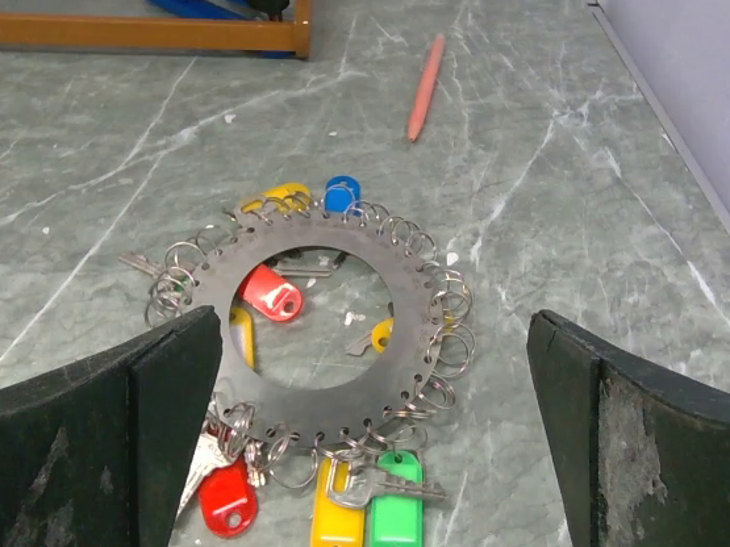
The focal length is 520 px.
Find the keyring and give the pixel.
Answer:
(397, 339)

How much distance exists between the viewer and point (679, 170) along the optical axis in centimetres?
37.1

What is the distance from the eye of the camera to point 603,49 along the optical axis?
46.2 centimetres

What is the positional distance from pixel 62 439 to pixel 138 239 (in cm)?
25.3

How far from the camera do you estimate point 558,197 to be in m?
0.348

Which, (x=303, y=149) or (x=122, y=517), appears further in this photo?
(x=303, y=149)

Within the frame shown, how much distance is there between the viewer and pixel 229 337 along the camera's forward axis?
10.69 inches

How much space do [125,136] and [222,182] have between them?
8.4 centimetres

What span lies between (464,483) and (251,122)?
0.279 meters

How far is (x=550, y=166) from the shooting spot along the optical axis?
0.366 metres

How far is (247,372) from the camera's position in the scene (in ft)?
0.861

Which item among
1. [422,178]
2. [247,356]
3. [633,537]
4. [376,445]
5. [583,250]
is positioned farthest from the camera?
[422,178]

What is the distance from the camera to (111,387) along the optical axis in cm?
9.4

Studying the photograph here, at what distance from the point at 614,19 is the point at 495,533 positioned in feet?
1.799

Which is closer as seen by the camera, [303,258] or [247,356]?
[247,356]

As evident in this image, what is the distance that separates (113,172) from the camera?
342 mm

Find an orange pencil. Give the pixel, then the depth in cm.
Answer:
(424, 87), 39.8 cm

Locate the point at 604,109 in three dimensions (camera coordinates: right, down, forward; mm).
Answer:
(197, -134, 408)

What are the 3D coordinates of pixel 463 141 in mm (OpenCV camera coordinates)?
(73, -98, 377)
